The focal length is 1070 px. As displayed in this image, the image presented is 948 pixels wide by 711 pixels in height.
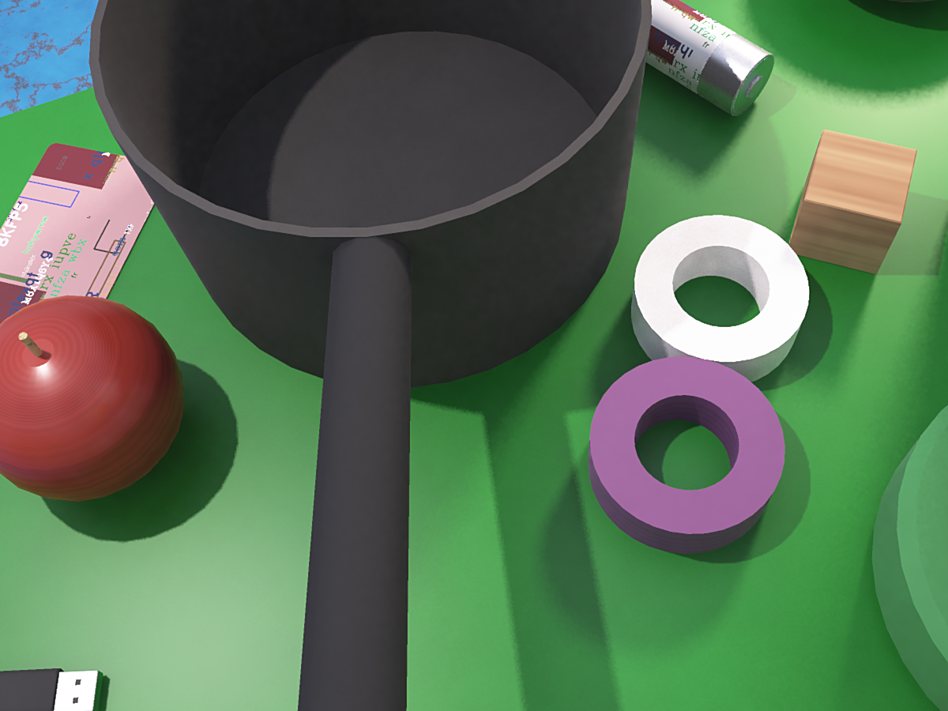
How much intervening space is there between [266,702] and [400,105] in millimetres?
229

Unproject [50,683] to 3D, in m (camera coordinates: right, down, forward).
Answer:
(-0.127, 0.098, 0.321)

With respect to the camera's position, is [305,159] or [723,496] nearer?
[723,496]

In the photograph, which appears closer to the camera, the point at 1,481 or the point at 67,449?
the point at 67,449

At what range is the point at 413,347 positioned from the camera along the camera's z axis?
34.2 centimetres

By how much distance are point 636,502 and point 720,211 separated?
0.13m

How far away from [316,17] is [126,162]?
0.309 ft

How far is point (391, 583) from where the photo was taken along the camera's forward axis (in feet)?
0.73

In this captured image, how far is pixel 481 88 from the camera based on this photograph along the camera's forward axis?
424mm

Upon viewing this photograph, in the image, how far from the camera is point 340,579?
0.22 meters

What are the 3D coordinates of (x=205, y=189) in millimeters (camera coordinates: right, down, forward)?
(-102, -64, 409)

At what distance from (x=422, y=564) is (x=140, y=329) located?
11.4 centimetres

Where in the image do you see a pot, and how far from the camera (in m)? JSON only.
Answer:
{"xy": [388, 155], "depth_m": 0.411}

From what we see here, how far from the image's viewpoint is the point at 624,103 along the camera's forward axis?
303mm

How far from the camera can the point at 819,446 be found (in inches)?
13.69

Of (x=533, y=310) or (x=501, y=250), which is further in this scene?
(x=533, y=310)

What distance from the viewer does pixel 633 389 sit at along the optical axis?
1.119 feet

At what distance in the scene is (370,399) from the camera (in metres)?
0.25
